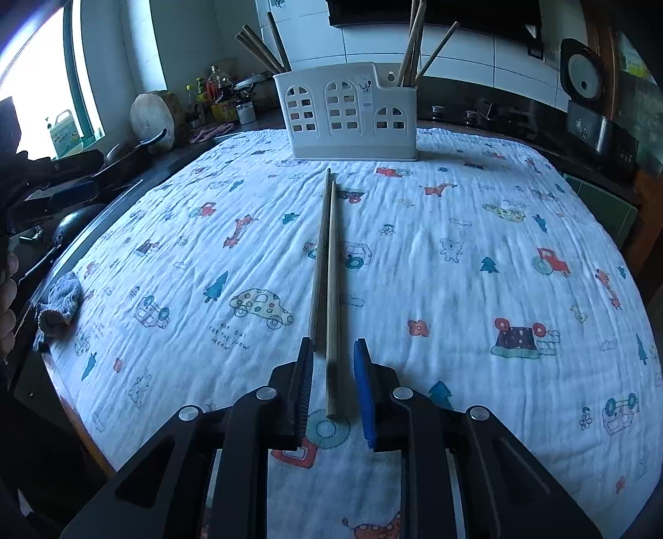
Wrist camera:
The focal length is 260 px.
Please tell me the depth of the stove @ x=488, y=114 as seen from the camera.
Estimated at 58.7 cm.

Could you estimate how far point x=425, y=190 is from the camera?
It's 24.8 cm away.

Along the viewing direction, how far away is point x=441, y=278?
I'd say 16.6 cm.

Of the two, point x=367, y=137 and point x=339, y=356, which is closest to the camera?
Looks like point x=339, y=356.

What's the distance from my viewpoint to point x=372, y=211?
The depth is 23.1 cm.

